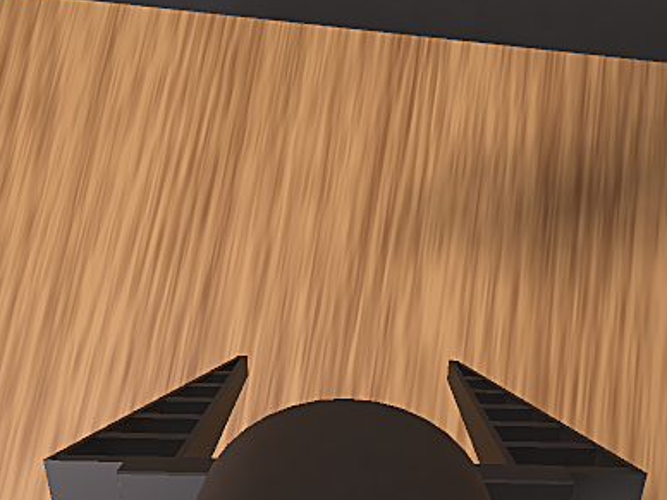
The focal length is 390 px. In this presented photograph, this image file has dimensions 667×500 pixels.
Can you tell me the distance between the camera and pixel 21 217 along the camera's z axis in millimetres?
295

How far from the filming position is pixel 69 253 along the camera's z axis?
28.7cm

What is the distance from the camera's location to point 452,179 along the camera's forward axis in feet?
0.89

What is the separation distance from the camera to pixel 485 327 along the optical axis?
253mm

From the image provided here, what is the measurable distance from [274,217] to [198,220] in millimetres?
54

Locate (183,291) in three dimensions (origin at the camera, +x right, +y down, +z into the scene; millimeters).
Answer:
(-104, 29, 275)

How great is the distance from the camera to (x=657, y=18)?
979 millimetres

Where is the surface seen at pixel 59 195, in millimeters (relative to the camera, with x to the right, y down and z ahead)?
(-199, -39, 295)

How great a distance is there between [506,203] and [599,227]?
6.3 centimetres

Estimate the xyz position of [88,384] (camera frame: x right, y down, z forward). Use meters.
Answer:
(-0.167, 0.092, 0.271)

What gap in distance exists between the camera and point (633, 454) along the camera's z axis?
0.23 m

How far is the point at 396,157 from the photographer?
0.28 metres

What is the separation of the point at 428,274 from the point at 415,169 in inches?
2.92

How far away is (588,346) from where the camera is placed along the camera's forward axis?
245 millimetres

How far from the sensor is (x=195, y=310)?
273 mm
